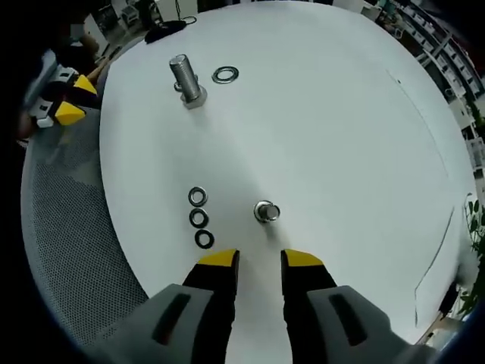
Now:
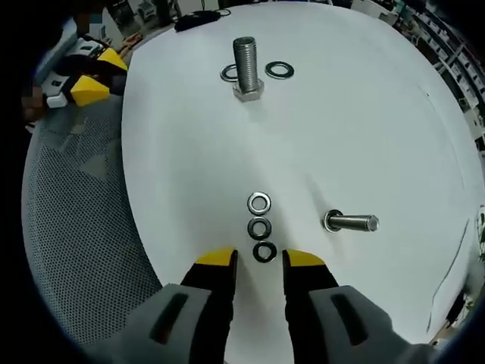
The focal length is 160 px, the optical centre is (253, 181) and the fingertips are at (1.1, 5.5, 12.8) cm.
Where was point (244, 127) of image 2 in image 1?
[191, 132]
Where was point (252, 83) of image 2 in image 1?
[194, 92]
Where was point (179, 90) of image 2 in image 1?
[142, 103]
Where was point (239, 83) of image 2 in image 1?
[183, 93]
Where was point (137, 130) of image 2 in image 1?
[111, 142]
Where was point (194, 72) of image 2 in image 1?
[154, 85]
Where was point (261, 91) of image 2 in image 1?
[204, 98]
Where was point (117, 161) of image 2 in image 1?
[97, 171]
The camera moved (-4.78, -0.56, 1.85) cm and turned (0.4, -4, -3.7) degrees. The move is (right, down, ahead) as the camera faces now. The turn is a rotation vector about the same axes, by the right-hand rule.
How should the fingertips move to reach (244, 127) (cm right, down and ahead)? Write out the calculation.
Match in image 1: (191, 132)
Lens distortion: too large to triangulate
Depth by eye ≈ 14.9 cm
Right of the camera ≈ -0.8 cm
Down from the camera ≈ -5.3 cm
Offset = (right, down, depth) - fingertips = (-0.8, -5.3, 14.9) - (1.1, 5.5, 12.8) = (-1.9, -10.8, 2.1) cm
Would the fingertips close on that exact spot? no
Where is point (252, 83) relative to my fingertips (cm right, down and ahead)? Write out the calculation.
Match in image 1: (194, 92)
Lens distortion: too large to triangulate
Depth by eye ≈ 13.7 cm
Right of the camera ≈ 0.0 cm
Down from the camera ≈ -9.6 cm
Offset = (right, down, depth) - fingertips = (0.0, -9.6, 13.7) - (1.1, 5.5, 12.8) = (-1.1, -15.1, 0.9) cm
Would the fingertips close on that exact spot? no
